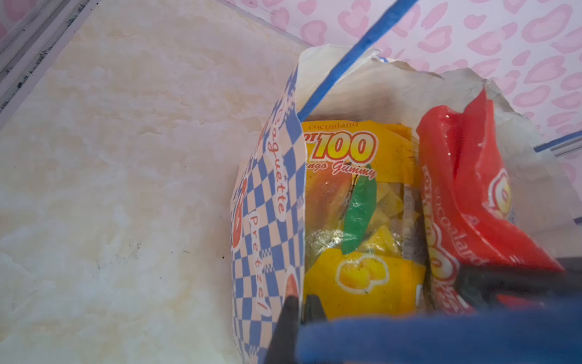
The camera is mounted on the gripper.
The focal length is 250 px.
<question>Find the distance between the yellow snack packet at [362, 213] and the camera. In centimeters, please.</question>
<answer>18.1 centimeters</answer>
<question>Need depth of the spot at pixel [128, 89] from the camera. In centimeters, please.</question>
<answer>35.6 centimeters</answer>
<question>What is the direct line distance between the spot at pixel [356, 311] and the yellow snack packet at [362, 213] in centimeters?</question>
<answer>5.9 centimeters</answer>
